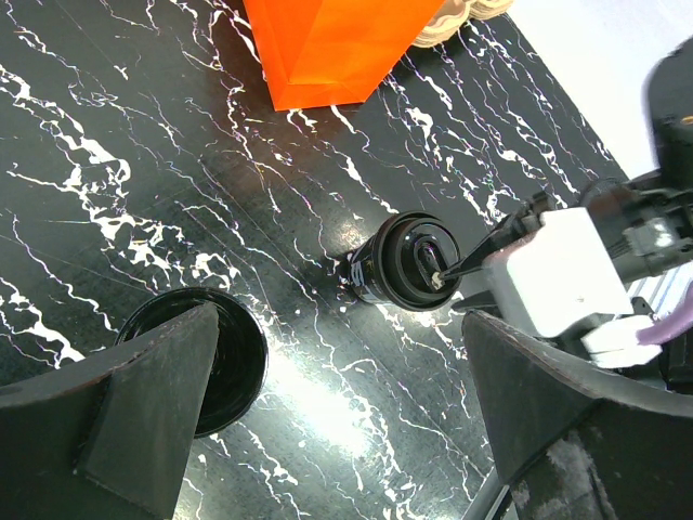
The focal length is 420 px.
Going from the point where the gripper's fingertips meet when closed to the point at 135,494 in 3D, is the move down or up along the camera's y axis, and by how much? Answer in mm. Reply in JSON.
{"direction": "down", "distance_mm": 31}

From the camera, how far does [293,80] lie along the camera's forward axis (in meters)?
0.40

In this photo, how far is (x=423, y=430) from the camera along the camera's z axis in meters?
0.46

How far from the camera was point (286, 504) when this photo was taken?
1.274 ft

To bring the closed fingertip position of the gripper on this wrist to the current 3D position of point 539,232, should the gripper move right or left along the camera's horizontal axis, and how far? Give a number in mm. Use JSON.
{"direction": "right", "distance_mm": 87}

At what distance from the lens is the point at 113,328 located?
35.8 cm

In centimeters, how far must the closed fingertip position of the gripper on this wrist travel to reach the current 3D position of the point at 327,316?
28.9

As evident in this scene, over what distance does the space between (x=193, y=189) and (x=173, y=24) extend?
174 mm

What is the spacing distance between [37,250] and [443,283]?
1.120 ft

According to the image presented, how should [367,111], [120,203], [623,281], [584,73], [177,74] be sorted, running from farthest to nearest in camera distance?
[584,73] > [367,111] > [177,74] > [120,203] > [623,281]

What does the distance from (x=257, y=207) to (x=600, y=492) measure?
390mm

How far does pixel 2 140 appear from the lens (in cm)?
35.0

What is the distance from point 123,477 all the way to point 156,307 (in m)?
0.18

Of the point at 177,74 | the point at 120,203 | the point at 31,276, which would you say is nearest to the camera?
the point at 31,276

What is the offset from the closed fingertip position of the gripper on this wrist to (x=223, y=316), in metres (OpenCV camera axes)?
(-0.079, 0.015, 0.126)

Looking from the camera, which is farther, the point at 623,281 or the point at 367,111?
the point at 367,111

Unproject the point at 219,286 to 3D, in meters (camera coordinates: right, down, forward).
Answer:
(-0.122, 0.021, 0.398)

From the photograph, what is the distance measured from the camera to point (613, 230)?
0.24 meters

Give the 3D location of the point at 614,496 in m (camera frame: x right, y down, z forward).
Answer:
(0.045, 0.039, 0.070)

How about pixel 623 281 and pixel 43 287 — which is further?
pixel 43 287

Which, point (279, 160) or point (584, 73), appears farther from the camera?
point (584, 73)

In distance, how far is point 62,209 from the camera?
358 millimetres

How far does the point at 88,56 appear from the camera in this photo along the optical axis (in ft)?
1.27

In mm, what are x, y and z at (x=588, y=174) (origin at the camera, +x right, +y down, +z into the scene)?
(365, -135, 635)

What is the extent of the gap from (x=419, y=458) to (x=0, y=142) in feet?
1.61

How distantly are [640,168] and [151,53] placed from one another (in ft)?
2.38

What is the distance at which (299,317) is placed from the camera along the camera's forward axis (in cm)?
42.3
